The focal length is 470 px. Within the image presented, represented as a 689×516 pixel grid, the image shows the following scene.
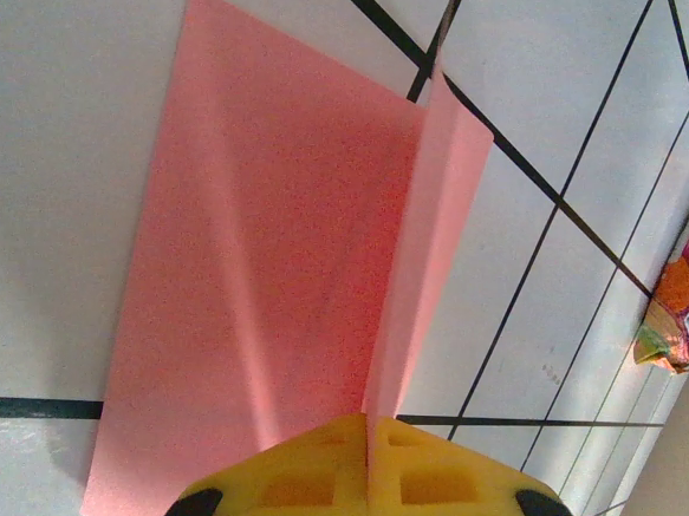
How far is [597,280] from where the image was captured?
0.803 feet

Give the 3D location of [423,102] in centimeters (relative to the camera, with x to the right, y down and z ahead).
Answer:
(2.1, -4.1, 12.3)

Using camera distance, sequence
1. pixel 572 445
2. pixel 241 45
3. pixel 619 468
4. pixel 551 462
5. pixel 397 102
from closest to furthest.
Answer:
pixel 241 45
pixel 397 102
pixel 551 462
pixel 572 445
pixel 619 468

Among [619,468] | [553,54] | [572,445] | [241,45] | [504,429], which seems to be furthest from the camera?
[619,468]

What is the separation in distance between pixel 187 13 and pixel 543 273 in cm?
17.1

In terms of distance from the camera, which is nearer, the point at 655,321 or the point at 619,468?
the point at 655,321

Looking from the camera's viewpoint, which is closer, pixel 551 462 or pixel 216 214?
pixel 216 214

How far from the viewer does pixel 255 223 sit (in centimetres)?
10.2

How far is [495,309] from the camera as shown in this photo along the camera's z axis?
184 millimetres

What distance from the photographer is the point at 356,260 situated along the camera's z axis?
12.4cm

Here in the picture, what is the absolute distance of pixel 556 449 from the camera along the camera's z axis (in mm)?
294

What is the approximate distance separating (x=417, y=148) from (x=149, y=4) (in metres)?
0.071

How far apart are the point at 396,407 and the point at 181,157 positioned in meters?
0.112

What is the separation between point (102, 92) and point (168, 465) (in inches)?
3.20

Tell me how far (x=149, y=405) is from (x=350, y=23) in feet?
0.305

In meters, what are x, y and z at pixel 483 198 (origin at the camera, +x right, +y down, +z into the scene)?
(0.046, -0.020, 0.155)

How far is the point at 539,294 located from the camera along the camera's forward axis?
0.205 m

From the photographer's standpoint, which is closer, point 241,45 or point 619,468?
point 241,45

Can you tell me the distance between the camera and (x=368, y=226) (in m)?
0.123

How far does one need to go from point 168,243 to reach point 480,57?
9.9 centimetres

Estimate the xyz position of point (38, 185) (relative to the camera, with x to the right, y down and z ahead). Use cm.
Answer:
(-4.9, -1.1, 7.5)

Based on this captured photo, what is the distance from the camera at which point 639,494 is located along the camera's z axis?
1.893 feet

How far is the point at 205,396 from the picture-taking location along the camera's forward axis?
0.353 feet
